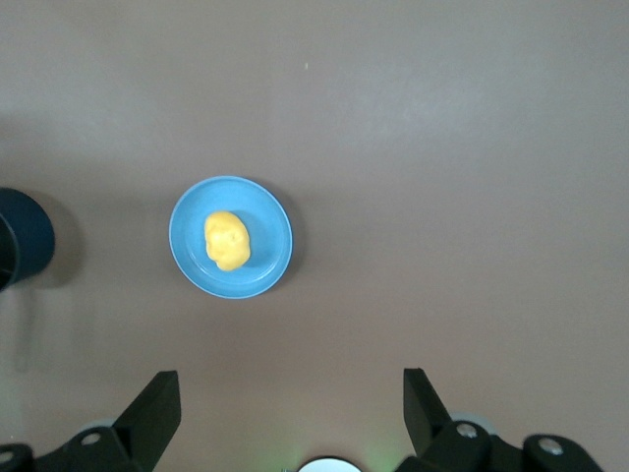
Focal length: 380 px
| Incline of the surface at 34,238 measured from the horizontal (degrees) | 84 |
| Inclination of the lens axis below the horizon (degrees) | 76 |
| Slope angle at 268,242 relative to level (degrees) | 5 |
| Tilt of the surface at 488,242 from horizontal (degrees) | 0 |
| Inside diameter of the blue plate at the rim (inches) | 7 |
